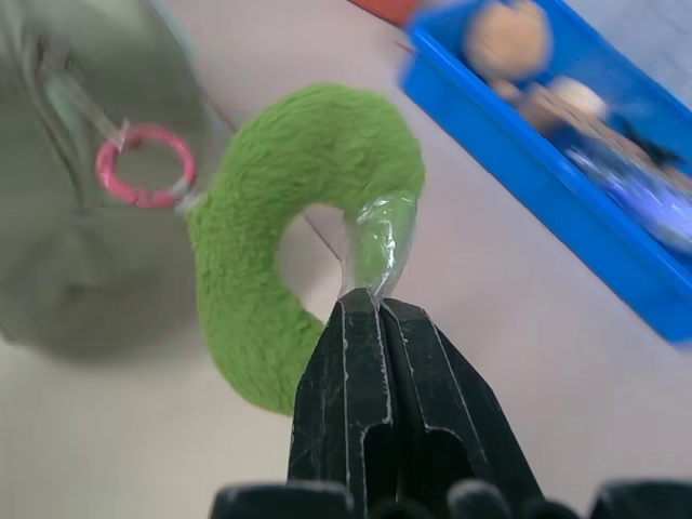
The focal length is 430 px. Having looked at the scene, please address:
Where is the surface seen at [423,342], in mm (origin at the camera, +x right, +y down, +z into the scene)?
(14, 14, 72)

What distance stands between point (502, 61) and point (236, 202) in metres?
0.382

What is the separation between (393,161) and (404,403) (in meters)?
0.072

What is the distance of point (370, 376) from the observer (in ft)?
0.211

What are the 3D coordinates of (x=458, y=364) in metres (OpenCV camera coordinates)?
(0.019, 0.017, 0.068)

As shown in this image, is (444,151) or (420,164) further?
(444,151)

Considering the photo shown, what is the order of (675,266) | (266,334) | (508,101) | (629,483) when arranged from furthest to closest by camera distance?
(508,101) → (675,266) → (266,334) → (629,483)

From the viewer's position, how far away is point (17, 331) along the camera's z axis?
198 millimetres

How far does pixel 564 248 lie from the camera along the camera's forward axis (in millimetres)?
365

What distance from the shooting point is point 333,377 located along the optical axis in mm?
65

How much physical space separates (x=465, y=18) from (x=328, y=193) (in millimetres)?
359

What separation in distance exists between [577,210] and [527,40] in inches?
7.11

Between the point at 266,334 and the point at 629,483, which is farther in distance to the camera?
the point at 266,334

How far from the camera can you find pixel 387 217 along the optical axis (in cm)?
11.3

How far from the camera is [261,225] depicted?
11.4 centimetres

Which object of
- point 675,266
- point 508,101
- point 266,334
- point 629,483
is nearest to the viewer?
point 629,483

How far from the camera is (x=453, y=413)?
0.060 metres

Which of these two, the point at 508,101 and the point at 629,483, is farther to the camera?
the point at 508,101

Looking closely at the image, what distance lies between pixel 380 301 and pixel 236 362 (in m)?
0.042

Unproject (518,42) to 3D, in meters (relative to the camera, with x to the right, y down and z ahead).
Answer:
(0.166, -0.202, 0.397)

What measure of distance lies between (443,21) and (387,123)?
0.319m

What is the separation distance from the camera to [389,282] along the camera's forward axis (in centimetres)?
10.3

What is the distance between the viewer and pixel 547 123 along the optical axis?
390 mm
